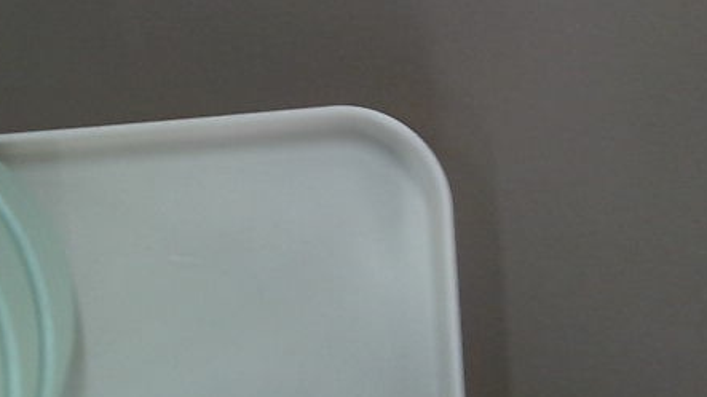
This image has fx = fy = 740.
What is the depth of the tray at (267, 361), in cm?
25.3
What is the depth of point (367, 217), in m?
0.243
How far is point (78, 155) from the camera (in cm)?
25.2
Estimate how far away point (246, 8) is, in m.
0.247
